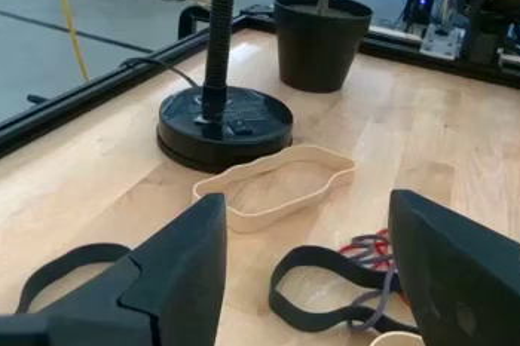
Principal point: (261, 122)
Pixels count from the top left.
Q: Compute the position of the lamp relative to the camera in inches. Axis convention: x right, y down, z forward.
A: (-1.2, 0.1, 16.7)
